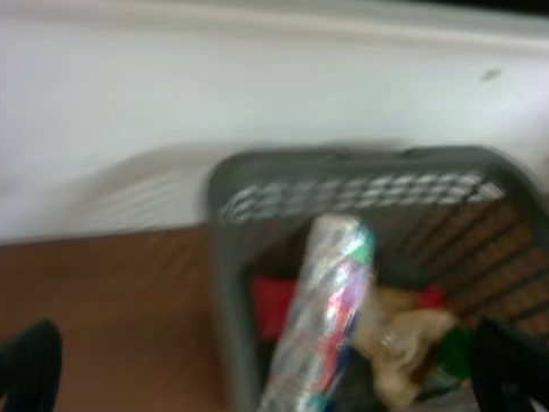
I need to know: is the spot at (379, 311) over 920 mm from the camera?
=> no
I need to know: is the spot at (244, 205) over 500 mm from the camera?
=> no
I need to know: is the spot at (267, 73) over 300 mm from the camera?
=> yes
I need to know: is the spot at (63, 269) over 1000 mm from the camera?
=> no
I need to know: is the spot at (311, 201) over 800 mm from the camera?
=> no
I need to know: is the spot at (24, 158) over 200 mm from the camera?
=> yes
